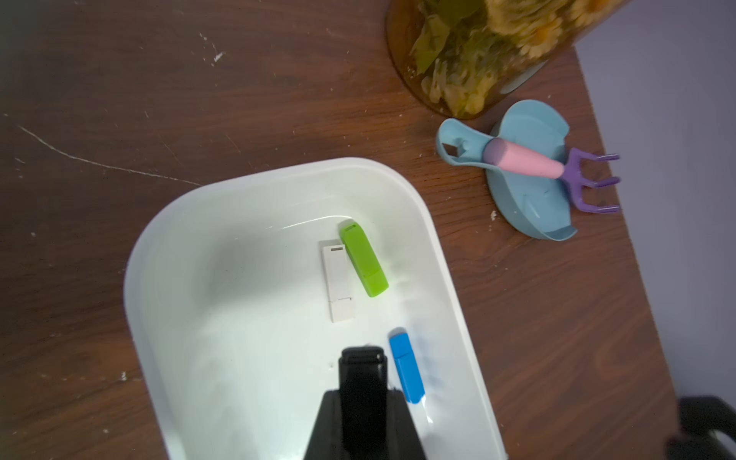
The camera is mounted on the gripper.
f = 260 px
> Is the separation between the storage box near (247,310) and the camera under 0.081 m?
no
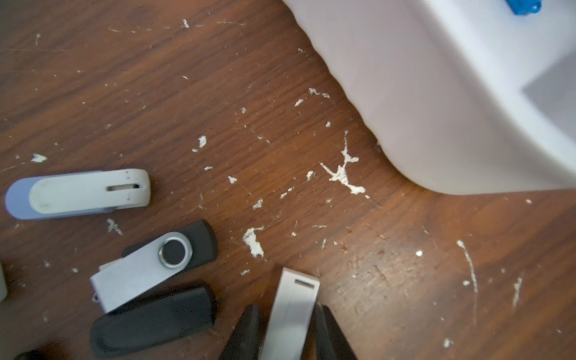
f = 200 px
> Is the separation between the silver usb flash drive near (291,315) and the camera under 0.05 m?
no
